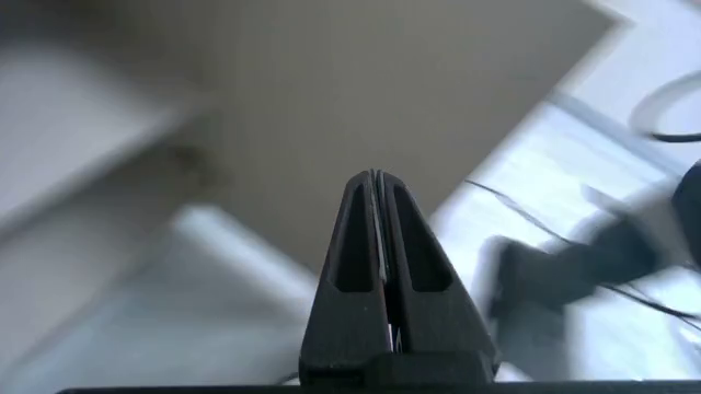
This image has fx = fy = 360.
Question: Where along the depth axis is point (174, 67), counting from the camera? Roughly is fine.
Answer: 53cm

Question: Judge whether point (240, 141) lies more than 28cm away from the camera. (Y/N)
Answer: Y

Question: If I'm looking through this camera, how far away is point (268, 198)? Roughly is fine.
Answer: 67cm

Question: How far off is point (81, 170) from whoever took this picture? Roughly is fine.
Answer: 39cm

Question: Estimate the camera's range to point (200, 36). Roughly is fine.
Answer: 48cm

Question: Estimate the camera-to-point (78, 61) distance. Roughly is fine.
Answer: 48cm

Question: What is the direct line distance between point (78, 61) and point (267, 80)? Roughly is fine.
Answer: 25cm

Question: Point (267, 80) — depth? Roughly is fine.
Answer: 49cm

